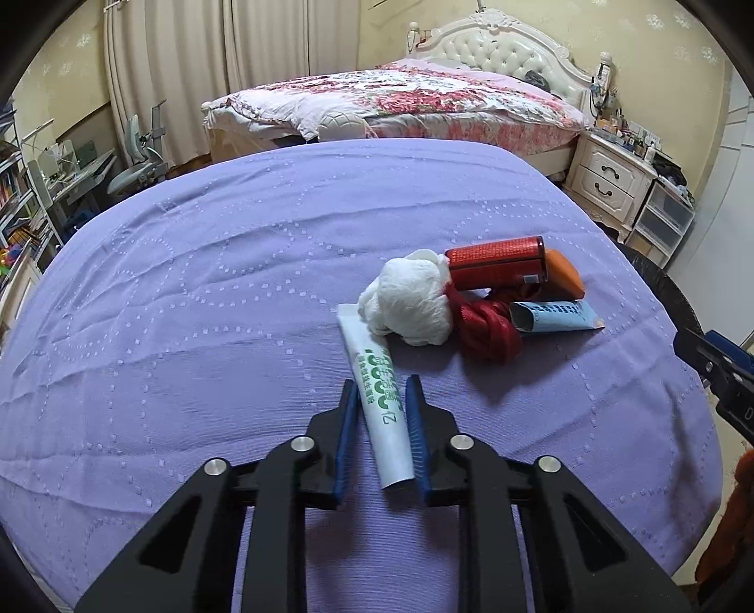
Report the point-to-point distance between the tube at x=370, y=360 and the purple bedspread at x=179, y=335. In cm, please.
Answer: 11.6 cm
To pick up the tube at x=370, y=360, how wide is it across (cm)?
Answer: 1.5 cm
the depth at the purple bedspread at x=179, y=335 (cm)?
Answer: 14.0 cm
